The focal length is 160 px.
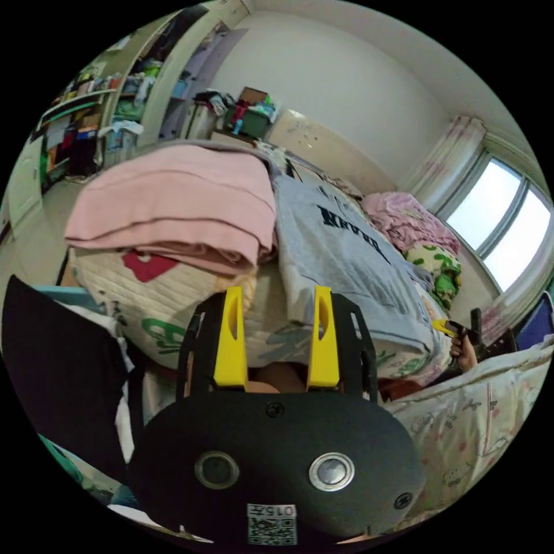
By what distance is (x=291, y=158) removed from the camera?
2.312 meters

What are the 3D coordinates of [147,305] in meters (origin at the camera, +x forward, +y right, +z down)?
(0.233, -0.235, 0.041)

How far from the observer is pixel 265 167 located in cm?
50.4

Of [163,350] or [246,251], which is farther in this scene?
[163,350]

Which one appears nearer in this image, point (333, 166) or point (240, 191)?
point (240, 191)

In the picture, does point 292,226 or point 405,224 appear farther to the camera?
point 405,224

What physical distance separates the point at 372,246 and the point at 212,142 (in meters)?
0.869

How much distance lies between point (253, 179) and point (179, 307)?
1.053 ft

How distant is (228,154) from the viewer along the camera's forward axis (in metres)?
0.412

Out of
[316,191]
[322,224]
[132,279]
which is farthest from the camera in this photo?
[316,191]

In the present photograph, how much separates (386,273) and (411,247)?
49.70 inches

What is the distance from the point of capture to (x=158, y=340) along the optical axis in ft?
0.961

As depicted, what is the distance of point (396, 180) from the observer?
258.0 cm

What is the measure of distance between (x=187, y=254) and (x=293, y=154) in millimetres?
3251

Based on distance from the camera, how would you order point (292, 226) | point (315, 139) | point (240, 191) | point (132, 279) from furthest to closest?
point (315, 139) > point (292, 226) > point (240, 191) > point (132, 279)

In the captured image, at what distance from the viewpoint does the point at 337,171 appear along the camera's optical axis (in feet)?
8.670

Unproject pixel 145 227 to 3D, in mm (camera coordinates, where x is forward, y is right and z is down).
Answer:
(189, -202, -84)

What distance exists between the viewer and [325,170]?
8.676 ft

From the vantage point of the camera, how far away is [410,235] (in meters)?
1.346

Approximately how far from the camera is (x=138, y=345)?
295mm

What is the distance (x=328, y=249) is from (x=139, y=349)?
58.2 centimetres

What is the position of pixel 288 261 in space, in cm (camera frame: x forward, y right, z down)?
(28.4, 1.8, -3.8)

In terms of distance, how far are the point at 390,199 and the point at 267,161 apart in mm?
2140
